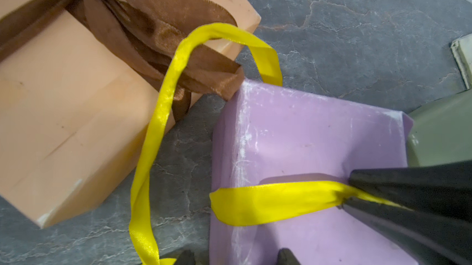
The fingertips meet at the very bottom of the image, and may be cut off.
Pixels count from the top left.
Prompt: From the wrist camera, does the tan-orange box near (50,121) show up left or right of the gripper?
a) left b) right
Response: a) left

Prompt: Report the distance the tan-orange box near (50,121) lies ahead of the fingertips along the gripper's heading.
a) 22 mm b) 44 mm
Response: a) 22 mm

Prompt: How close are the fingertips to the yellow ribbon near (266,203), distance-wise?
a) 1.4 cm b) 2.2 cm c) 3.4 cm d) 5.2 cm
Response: c) 3.4 cm

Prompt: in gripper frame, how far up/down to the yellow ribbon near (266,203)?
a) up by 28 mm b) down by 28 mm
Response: a) up by 28 mm

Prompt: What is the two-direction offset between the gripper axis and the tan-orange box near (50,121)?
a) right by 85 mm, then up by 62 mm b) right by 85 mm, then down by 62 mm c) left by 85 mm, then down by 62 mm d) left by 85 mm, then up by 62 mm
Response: d) left by 85 mm, then up by 62 mm

